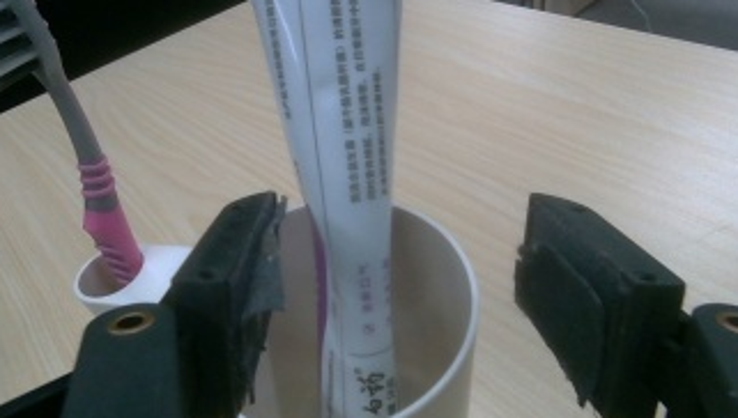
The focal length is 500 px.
(1) Distance of the tube near 348,93 from camera < 30 cm? True or false?
Solution: true
(2) Is pixel 405,299 nearer to the point the photo was taken from than the toothbrush near 42,67? True or false?
Solution: false
(3) distance from camera to pixel 313,196? Answer in cm. A rough figure will do. Reply in plain English.
Solution: It's about 11 cm away.
(4) Check whether the distance from the camera to pixel 83,136 is below 5.4 cm. True or false?
Solution: false
(5) Let me know the depth of pixel 309,171. Answer in cm. A rough figure will do. Reply in plain English.
Solution: It's roughly 11 cm from the lens.
(6) How far is pixel 725,136 from where the picture was taken? Answer in cm. A rough figure will do. Reply in plain English.
Solution: Around 30 cm.
